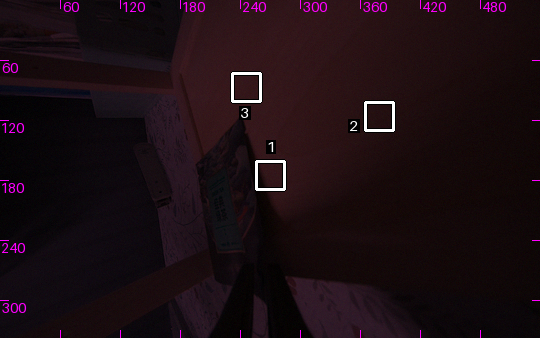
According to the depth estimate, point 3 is 10 centimeters from the camera.
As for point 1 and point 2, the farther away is point 1.
